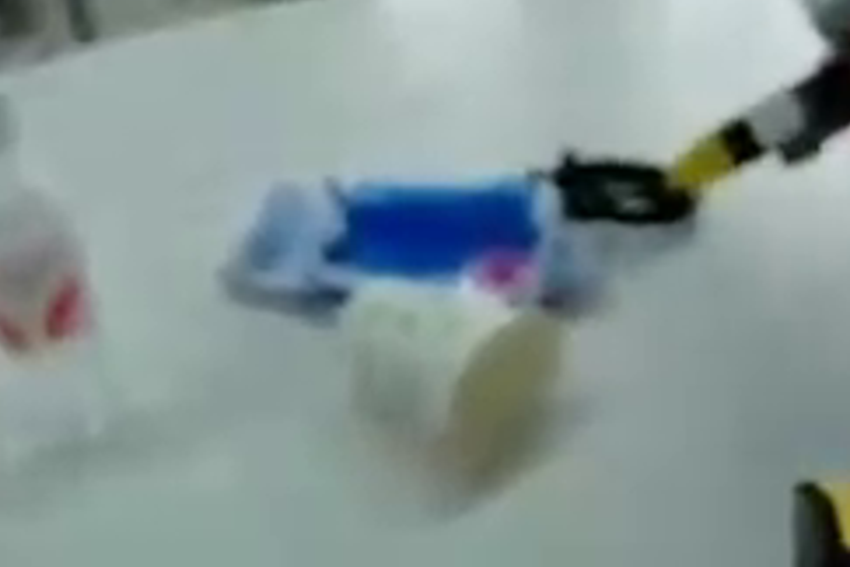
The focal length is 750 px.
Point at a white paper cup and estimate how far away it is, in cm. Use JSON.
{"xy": [456, 369], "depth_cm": 28.3}
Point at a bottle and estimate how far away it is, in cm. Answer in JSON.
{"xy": [19, 253], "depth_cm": 28.6}
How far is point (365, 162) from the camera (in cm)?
60.7
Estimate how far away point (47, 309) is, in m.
0.298
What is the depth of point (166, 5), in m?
3.302
